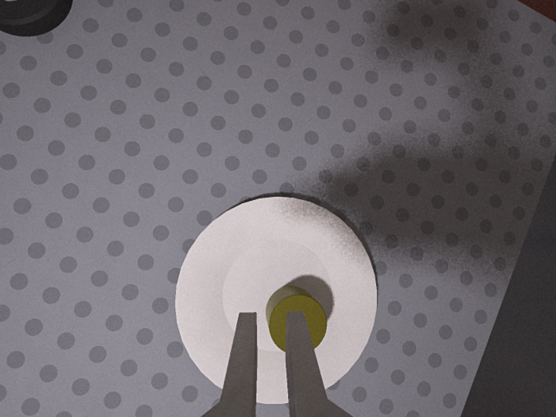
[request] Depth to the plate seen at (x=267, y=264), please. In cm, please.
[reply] About 30.2 cm from the camera.
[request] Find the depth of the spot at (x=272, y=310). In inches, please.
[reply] Maybe 10.1 in.
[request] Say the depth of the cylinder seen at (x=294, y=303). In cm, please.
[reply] I'd say 26.0 cm.
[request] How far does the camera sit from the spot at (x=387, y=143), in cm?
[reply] About 33.1 cm from the camera.
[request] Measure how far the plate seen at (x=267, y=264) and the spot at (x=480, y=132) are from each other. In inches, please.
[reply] About 11.4 in apart.
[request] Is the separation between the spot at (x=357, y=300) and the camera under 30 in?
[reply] yes
